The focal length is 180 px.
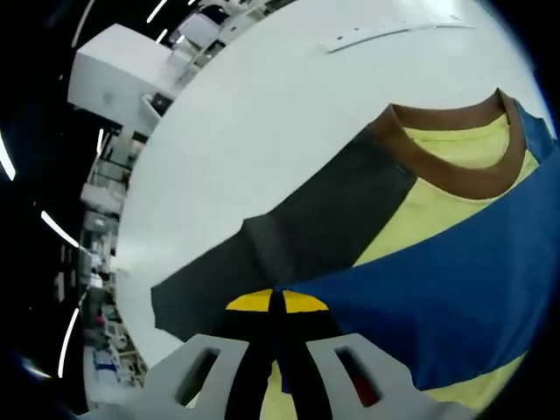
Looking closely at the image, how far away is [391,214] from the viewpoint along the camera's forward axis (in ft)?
0.312

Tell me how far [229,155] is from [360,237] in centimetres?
18.2

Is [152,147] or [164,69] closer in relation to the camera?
[152,147]

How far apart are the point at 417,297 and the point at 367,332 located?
3.7cm

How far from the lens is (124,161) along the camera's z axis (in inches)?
159.70

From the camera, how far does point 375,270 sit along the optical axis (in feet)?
0.300

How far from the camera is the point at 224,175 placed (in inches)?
8.52

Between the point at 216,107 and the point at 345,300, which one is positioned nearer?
the point at 345,300

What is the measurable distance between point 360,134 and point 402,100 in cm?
5.4

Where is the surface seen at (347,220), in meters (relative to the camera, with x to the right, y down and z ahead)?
(0.045, 0.007, 0.112)

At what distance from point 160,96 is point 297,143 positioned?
2612mm

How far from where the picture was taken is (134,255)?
0.479 metres

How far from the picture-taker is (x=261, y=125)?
198mm

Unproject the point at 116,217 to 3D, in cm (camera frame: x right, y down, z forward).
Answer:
(-497.0, 22.3, 421.0)

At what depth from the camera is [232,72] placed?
0.336 m

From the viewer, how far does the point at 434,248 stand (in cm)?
7.3

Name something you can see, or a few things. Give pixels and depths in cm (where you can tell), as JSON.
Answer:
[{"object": "blue sleeve", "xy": [420, 306], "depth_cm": 6.8}, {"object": "brown collar", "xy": [451, 166]}]

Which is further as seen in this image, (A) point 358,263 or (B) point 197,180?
(B) point 197,180
